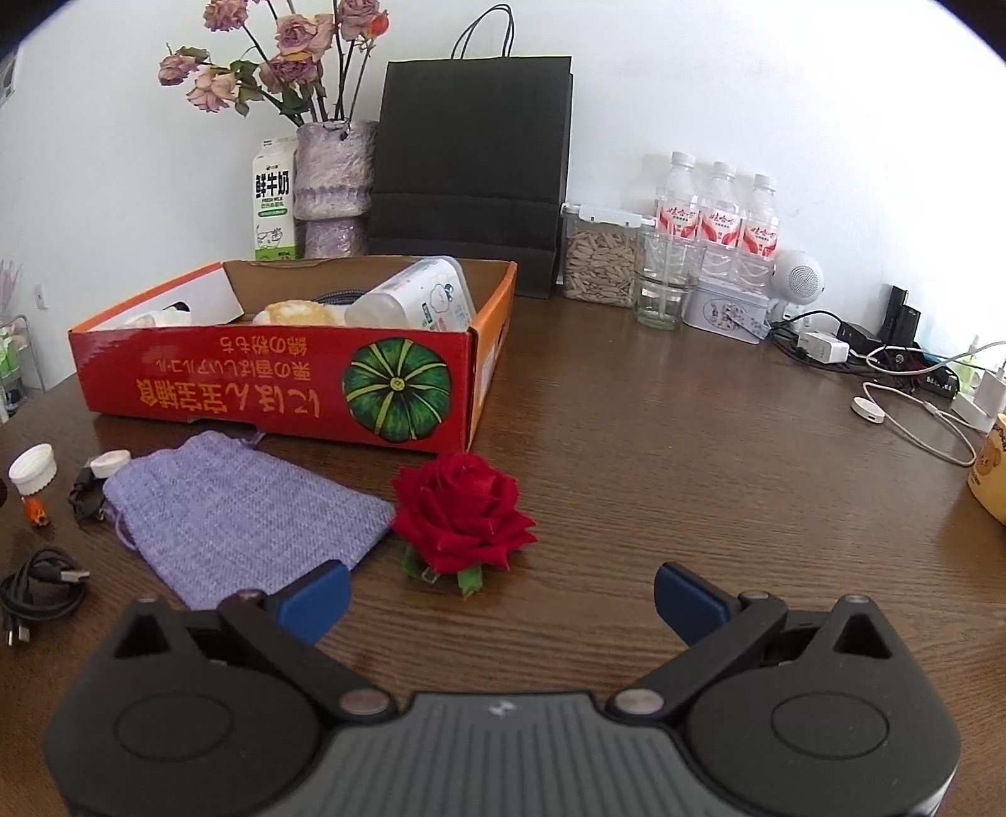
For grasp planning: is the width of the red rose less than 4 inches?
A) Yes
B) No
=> A)
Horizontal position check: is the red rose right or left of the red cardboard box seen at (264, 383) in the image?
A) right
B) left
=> A)
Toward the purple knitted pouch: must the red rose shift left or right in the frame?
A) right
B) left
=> B)
